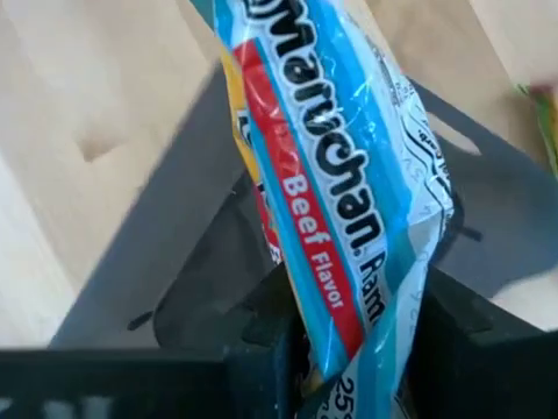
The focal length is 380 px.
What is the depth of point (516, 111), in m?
0.20
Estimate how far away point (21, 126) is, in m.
0.23
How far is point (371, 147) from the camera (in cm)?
6.9
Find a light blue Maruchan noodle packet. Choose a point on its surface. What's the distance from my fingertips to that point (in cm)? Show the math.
Where the fingertips would meet: at (343, 273), depth ≈ 10.9 cm
Light blue Maruchan noodle packet: at (349, 158), depth ≈ 6.9 cm
Ahead = object depth - fingertip depth = 6.9 - 10.9 = -4.0 cm
Right of the fingertips ≈ -0.3 cm
Down from the fingertips ≈ -2.8 cm
Straight-line distance = √(ahead² + right² + down²) = √((-4.0)² + (-0.3)² + (-2.8)²) = 4.9 cm
